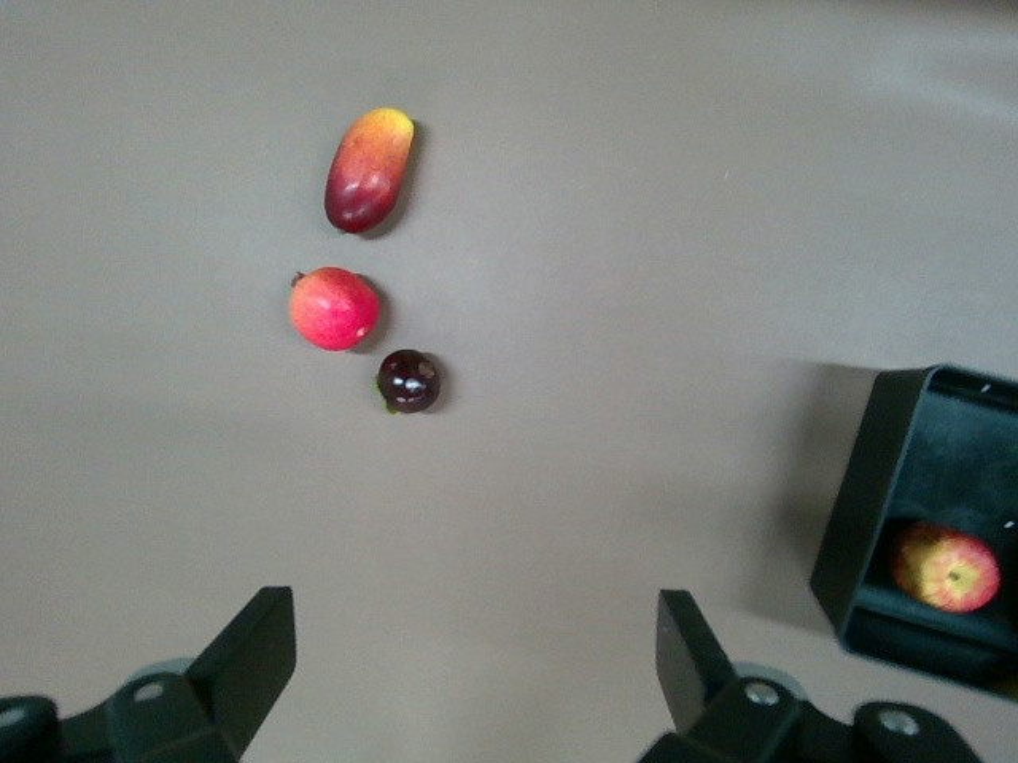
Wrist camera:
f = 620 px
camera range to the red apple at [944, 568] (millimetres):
506
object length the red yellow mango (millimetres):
115
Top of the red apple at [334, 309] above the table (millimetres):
68
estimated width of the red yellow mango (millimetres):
61
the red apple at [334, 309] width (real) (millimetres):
80
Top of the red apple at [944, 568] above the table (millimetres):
69
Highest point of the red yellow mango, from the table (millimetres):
54
